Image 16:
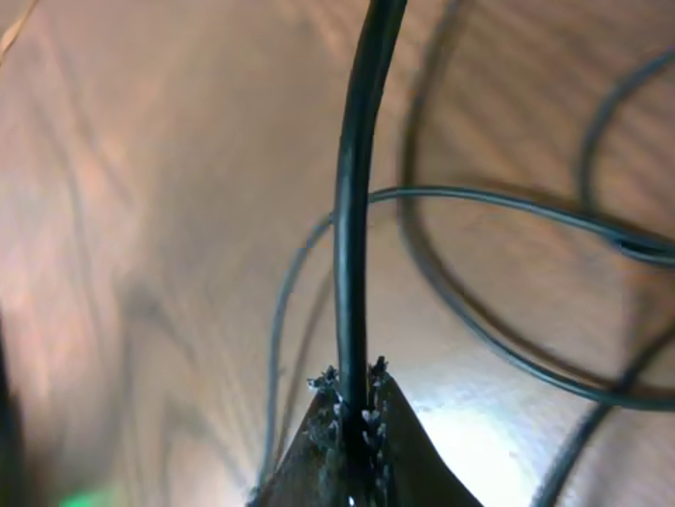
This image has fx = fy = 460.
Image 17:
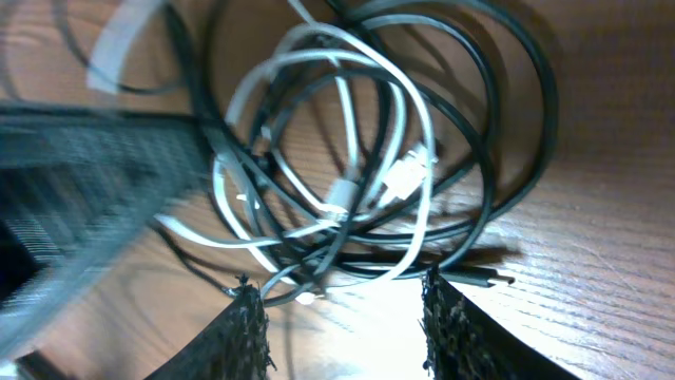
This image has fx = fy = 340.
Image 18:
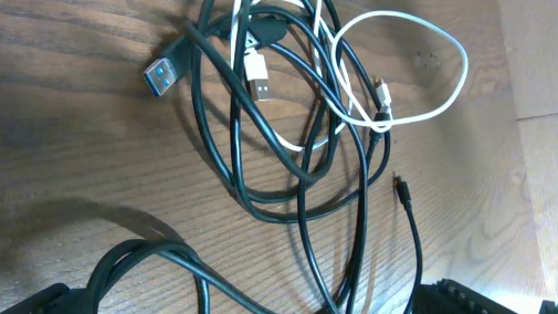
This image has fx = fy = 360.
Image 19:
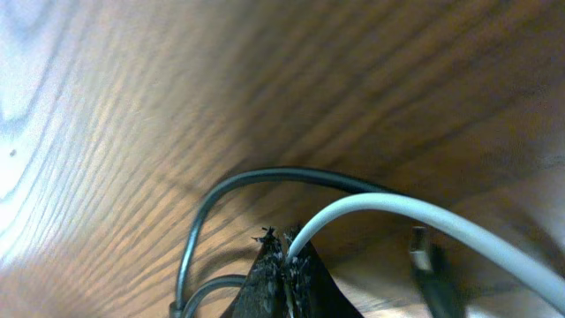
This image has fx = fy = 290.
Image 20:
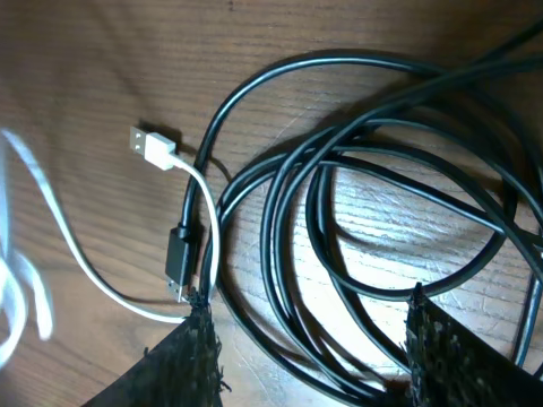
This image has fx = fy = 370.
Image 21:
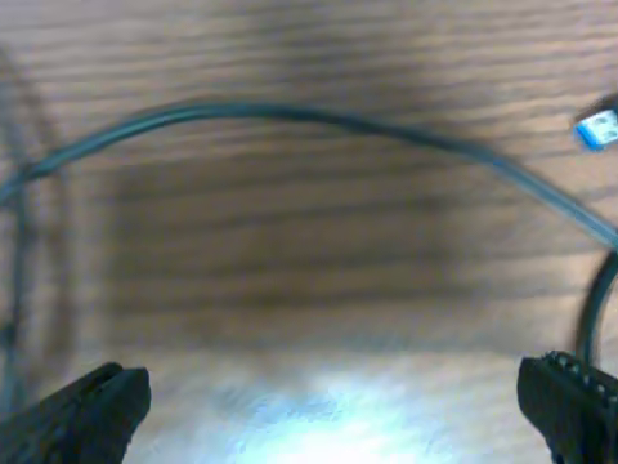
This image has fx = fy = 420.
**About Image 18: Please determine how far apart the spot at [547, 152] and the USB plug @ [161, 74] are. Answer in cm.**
Roughly 89.0 cm

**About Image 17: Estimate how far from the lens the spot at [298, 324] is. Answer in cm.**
Roughly 20.6 cm

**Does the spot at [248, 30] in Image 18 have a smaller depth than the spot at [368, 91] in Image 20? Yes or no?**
No

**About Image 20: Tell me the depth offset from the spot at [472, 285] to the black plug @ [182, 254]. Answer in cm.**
Roughly 4.2 cm

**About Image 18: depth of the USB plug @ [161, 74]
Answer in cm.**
Roughly 16.1 cm

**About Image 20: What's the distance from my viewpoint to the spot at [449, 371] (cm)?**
Roughly 6.4 cm

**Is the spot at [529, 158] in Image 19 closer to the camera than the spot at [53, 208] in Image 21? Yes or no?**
Yes

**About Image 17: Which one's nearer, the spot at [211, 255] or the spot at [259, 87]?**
The spot at [259, 87]

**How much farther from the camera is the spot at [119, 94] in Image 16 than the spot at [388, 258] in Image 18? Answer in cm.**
10.0 cm

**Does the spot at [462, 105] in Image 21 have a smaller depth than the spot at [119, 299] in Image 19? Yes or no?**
Yes

